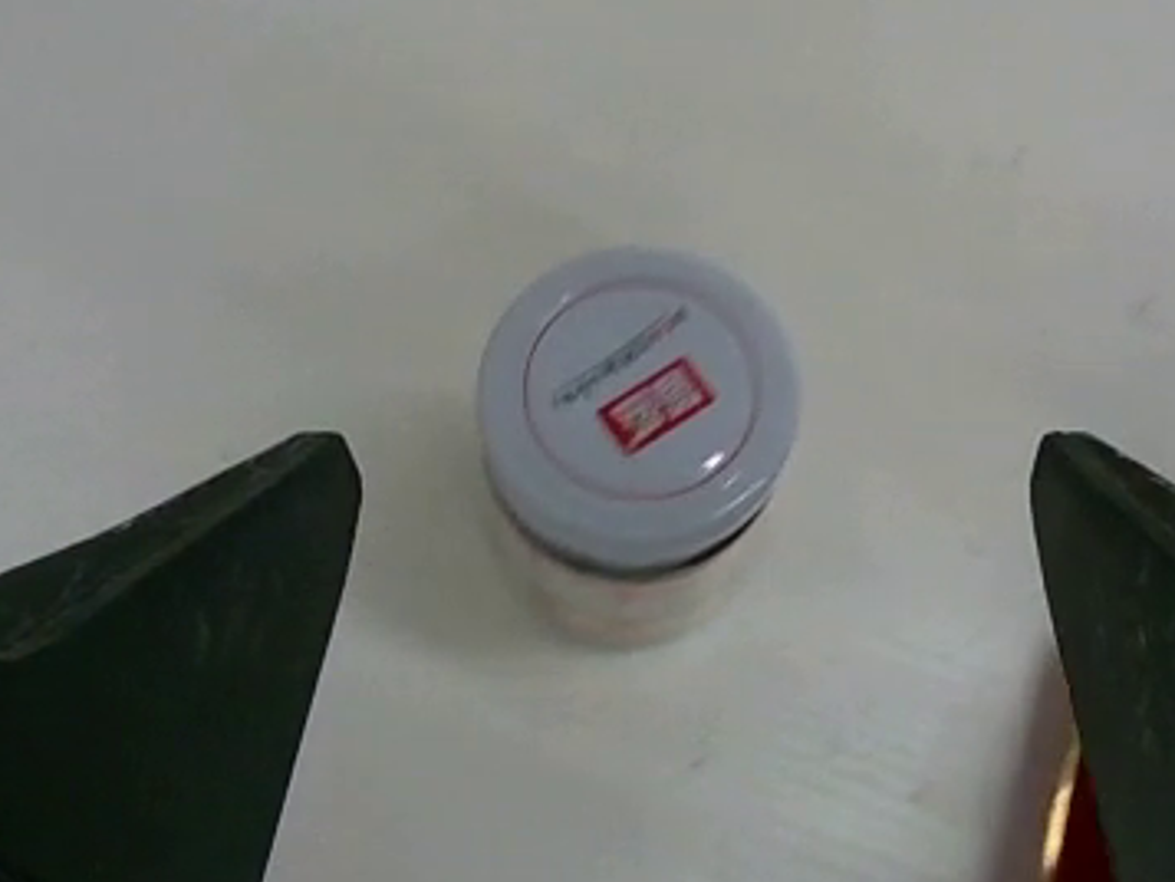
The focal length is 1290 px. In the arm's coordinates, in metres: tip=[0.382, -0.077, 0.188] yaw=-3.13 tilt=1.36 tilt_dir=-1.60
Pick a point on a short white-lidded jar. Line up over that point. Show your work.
Short white-lidded jar: pixel (640, 370)
Going straight down, the gripper lands at: (604, 728)
Gap right in the image ≈ 0.000 m
Gap up in the image ≈ 0.051 m
Image right, in the arm's axes = (cos(yaw), sin(yaw)) = (cos(-3.13), sin(-3.13)) = (-1.000, -0.012)
Image up, in the arm's axes = (-sin(yaw), cos(yaw)) = (0.012, -1.000)
Move = gap right * image right + gap up * image up = 0.000 * (-1.000, -0.012) + 0.051 * (0.012, -1.000) = (0.001, -0.051) m
New position = tip + move = (0.382, -0.077) + (0.001, -0.051) = (0.383, -0.128) m
Length of the move = sqrt(0.001^2 + (-0.051)^2) = 0.051 m
Lined up to begin with (within 0.02 m)? 0.051 >= 0.02, so no
